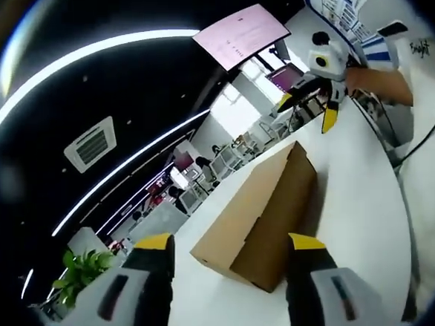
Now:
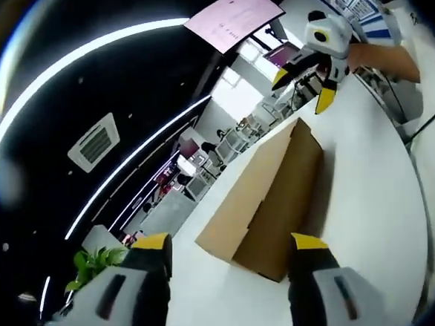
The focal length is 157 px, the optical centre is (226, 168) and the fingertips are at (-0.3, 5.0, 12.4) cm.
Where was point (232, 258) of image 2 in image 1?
[229, 268]
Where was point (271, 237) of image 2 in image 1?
[265, 250]
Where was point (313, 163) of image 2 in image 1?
[307, 184]
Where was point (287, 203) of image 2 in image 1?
[281, 220]
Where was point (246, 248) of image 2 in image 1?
[244, 257]
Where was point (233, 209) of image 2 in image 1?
[230, 223]
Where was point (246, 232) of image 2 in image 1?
[243, 245]
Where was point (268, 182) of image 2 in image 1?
[265, 200]
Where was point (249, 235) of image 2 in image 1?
[245, 248]
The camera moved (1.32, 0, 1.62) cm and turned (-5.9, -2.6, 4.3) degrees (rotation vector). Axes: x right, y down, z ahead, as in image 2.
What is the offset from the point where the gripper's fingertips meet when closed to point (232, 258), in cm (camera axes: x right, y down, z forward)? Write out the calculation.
Same point in image 1: (229, 268)
Lens distortion: too large to triangulate
Depth by eye ≈ 14.6 cm
Right of the camera ≈ 0.6 cm
Down from the camera ≈ 9.5 cm
Offset = (right, down, depth) - fingertips = (0.6, 9.5, 14.6) - (-0.3, 5.0, 12.4) = (0.9, 4.5, 2.2) cm
Would the fingertips close on that exact spot? no
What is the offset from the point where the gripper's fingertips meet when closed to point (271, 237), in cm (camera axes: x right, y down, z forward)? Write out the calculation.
Same point in image 1: (265, 250)
Lens distortion: too large to triangulate
Depth by eye ≈ 17.7 cm
Right of the camera ≈ 5.6 cm
Down from the camera ≈ 8.6 cm
Offset = (right, down, depth) - fingertips = (5.6, 8.6, 17.7) - (-0.3, 5.0, 12.4) = (5.9, 3.6, 5.3) cm
Would the fingertips close on that exact spot? no
